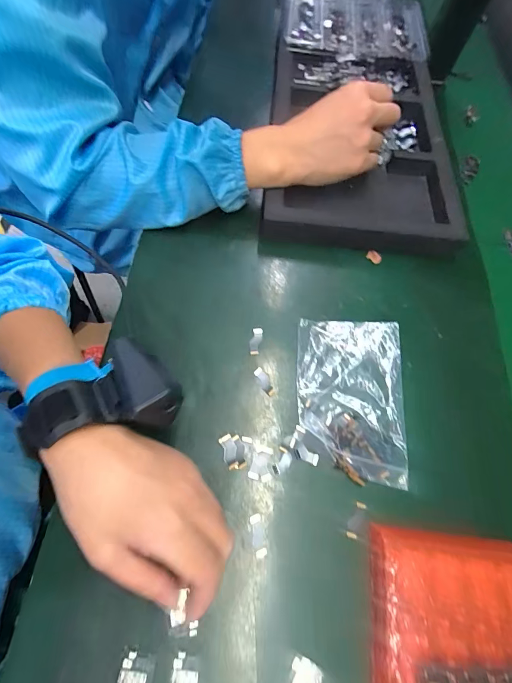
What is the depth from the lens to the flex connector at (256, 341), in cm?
34.0
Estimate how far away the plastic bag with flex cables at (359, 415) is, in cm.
31.7
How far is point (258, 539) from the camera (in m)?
0.27
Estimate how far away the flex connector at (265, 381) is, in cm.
32.5
